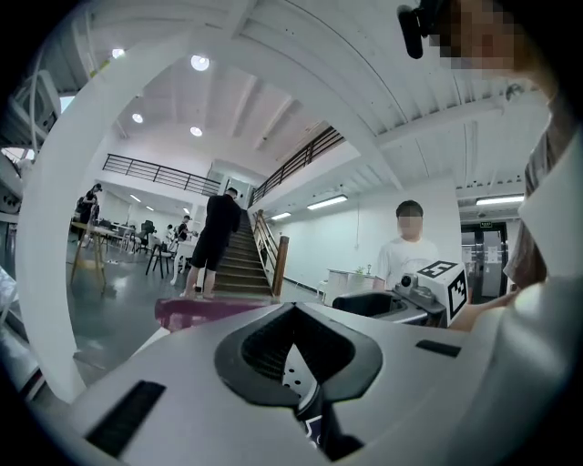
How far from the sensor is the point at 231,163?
239.56 inches

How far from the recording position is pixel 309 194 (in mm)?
3379

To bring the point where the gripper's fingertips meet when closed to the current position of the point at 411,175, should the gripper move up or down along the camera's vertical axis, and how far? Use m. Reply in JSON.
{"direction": "up", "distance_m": 1.135}

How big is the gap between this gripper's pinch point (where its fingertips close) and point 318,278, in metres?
3.69

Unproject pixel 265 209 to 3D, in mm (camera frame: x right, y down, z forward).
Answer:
(-872, -881, 4684)

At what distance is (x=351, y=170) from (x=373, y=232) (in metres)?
1.33

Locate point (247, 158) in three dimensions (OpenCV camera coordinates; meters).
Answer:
(-2.231, -3.944, 6.389)

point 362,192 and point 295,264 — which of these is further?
point 295,264

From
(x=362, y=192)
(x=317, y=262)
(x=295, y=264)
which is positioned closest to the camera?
(x=362, y=192)

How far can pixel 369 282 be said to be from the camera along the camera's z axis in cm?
206.1

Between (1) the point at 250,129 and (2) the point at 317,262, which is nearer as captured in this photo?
(2) the point at 317,262

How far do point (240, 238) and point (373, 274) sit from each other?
3634 mm

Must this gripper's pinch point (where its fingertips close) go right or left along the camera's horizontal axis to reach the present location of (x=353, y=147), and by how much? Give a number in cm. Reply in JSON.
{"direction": "right", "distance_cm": 97.0}

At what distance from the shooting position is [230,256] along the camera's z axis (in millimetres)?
3197

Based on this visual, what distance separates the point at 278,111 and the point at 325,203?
14.282 feet

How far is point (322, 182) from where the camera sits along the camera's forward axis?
8.512ft

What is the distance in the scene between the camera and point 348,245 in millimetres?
3021

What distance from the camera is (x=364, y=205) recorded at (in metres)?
2.84

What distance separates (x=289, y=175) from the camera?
3.73 m

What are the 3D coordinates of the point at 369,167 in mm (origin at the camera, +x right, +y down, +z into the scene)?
(1419, -1215, 2139)

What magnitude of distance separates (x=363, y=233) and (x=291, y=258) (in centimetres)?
270.3

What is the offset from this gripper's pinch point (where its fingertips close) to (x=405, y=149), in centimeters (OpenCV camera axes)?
(167.9, -130.8, 135.8)

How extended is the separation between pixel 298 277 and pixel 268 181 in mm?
3639

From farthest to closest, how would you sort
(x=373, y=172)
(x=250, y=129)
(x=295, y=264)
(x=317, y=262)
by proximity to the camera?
1. (x=250, y=129)
2. (x=295, y=264)
3. (x=317, y=262)
4. (x=373, y=172)

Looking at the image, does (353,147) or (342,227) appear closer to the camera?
(353,147)

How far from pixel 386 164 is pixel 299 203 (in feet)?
9.39

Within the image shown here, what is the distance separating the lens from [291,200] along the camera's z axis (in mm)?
3706
